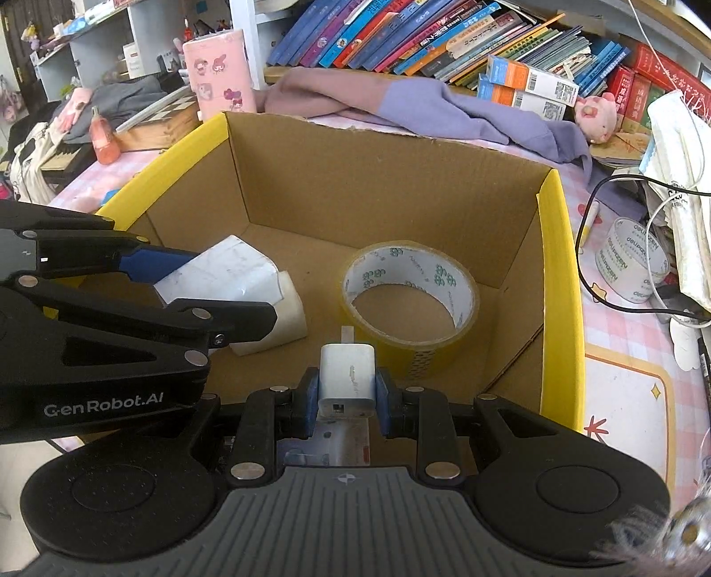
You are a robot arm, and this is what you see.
### Need to know if the surface at (516, 380) is further from the camera than the surface at (621, 225). (yes/no)
no

### Would you say the surface at (593, 86) is behind the surface at (213, 220), depth-wise, from the camera's view? (yes/no)
yes

### Estimate how far from the lens the surface at (345, 17) is. I need it in inches.
16.4 inches

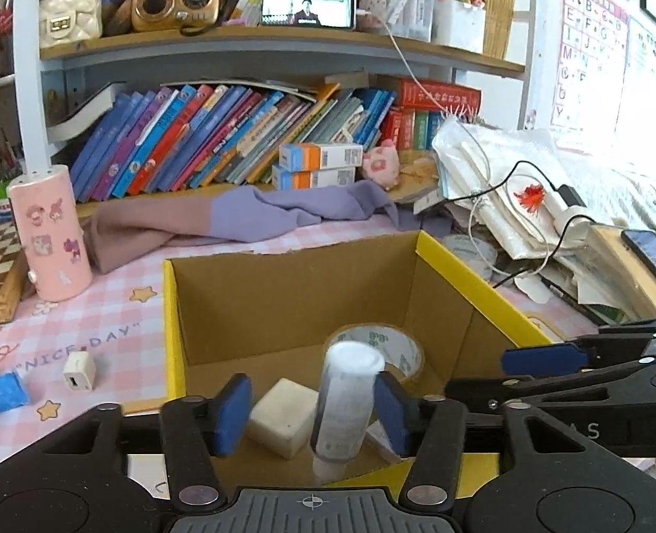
### Need to know if the surface at (187, 276) is further from the camera than the surface at (132, 115). (yes/no)
no

### Would you say the surface at (571, 225) is behind the surface at (419, 94), depth-wise, from the camera's view? (yes/no)
no

### Estimate how far from the lens the surface at (113, 120) is. I need it in inches.
21.5 inches

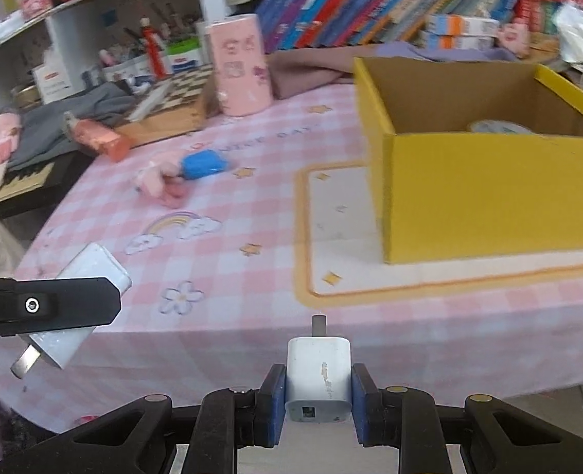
### Need to know if the surface at (429, 391) is further from the camera than the surface at (16, 97). (yes/no)
no

### Would you say the surface at (423, 319) is behind the surface at (32, 131), depth-wise, from the camera's view? (yes/no)
no

### Estimate how far from the lens the surface at (551, 289) is. I need it in inches.
9.9 inches

